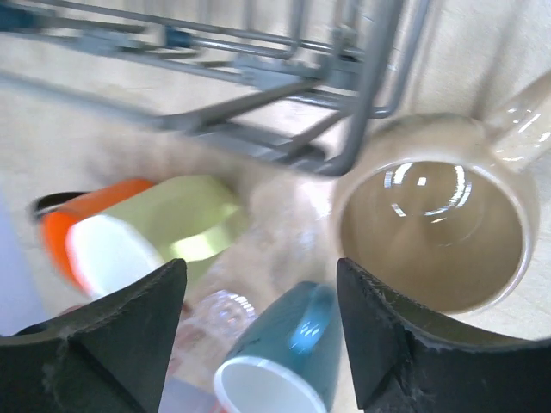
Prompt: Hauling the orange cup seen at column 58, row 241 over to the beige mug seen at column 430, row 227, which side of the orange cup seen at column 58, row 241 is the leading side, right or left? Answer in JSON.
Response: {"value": "right"}

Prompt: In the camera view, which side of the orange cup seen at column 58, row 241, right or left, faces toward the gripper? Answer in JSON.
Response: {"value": "right"}

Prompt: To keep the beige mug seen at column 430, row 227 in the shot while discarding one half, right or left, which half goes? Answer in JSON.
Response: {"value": "left"}

